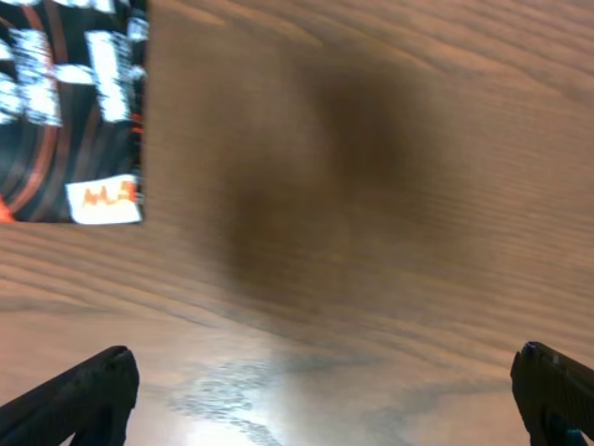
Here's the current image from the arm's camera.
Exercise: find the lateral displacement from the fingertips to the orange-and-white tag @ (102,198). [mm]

120 mm to the left

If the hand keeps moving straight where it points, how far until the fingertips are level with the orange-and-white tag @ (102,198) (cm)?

roughly 12.7 cm

